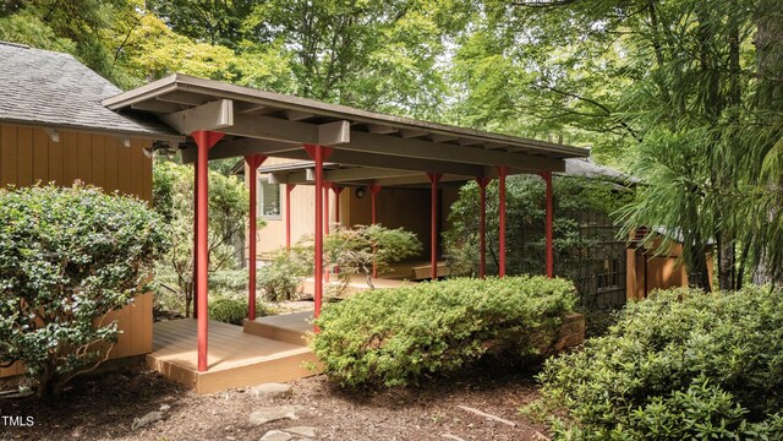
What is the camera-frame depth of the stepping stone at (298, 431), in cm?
435.5
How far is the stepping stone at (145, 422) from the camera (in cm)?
455.9
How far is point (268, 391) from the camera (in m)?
5.309
